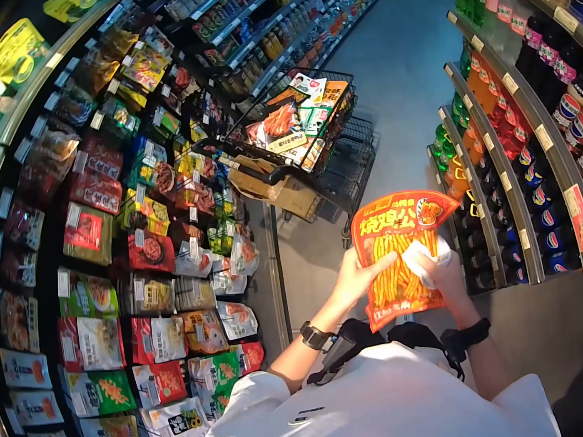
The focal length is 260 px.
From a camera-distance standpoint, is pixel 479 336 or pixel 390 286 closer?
pixel 479 336

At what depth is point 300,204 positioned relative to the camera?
1.065 m

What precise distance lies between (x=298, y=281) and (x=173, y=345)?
1.034 m

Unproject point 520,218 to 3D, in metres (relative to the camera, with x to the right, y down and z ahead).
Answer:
(0.715, -0.014, 0.568)

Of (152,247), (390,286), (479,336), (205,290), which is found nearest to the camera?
(479,336)

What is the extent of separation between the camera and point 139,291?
76.5 centimetres

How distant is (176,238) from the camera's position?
1207 millimetres

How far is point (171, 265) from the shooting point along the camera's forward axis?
1.018 metres

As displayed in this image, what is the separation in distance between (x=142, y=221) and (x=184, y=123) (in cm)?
83.4

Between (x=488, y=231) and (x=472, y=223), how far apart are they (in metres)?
0.165

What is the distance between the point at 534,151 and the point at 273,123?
0.958 meters

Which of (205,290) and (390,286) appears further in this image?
(205,290)

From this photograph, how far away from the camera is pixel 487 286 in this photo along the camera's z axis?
916 mm

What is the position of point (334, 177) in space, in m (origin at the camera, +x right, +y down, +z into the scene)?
(0.238, -0.229, 1.403)

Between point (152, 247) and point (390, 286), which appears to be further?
point (152, 247)

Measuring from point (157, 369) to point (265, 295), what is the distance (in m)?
0.861

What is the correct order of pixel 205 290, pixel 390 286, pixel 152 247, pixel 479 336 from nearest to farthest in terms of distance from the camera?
pixel 479 336 < pixel 390 286 < pixel 152 247 < pixel 205 290

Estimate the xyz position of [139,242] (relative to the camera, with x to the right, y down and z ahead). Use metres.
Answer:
(-0.565, 0.077, 0.825)

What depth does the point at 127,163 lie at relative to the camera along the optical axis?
1.025 m

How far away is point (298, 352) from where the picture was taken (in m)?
0.398

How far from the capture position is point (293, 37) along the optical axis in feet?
5.743

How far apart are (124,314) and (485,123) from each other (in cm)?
162.1

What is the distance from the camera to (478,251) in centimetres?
97.8
